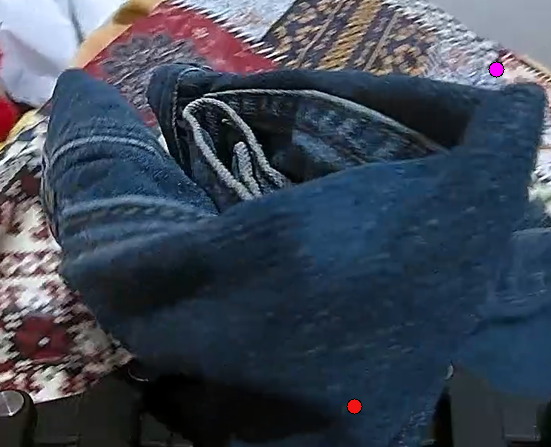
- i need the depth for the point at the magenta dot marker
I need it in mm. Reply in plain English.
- Relative to the camera, the point at the magenta dot marker sits at a depth of 610 mm.
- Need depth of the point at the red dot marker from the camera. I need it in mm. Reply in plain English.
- Along the camera's viewing axis, the point at the red dot marker is 70 mm out.
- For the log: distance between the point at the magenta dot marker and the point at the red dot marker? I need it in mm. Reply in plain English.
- Measured point to point, the point at the magenta dot marker and the point at the red dot marker are 671 mm apart.
